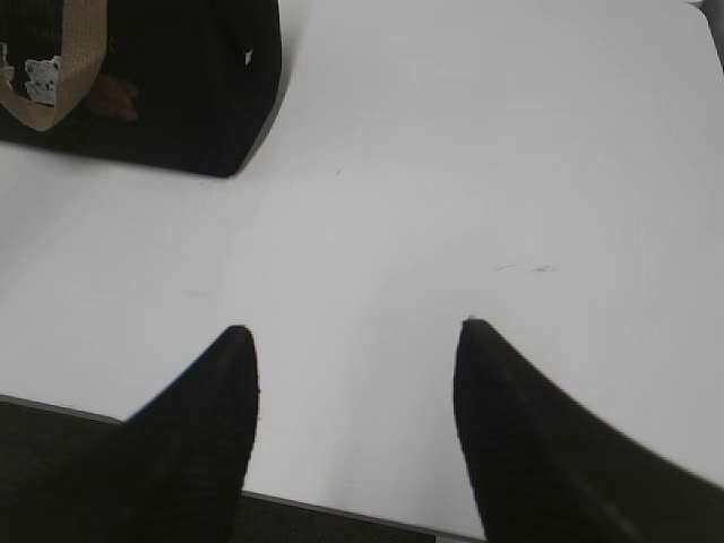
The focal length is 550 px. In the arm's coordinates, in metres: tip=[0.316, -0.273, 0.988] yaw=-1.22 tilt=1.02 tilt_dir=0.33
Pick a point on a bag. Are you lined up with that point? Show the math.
Bag: at (166, 84)
Going straight down, the gripper lands at: (342, 528)
Error right in the picture ≈ -0.130 m
Error up in the picture ≈ 0.285 m
Picture right, in the arm's axes = (cos(yaw), sin(yaw)) = (cos(-1.22), sin(-1.22)) = (0.344, -0.939)
Picture up, in the arm's axes = (-sin(yaw), cos(yaw)) = (0.939, 0.344)
Move = error right · picture right + error up · picture up = -0.130 · (0.344, -0.939) + 0.285 · (0.939, 0.344) = (0.223, 0.220) m
New position = tip + move = (0.316, -0.273) + (0.223, 0.220) = (0.539, -0.053) m
Length of the move = √(0.223² + 0.220²) = 0.313 m
Lined up (within 0.02 m)? 0.313 ≥ 0.02, so no
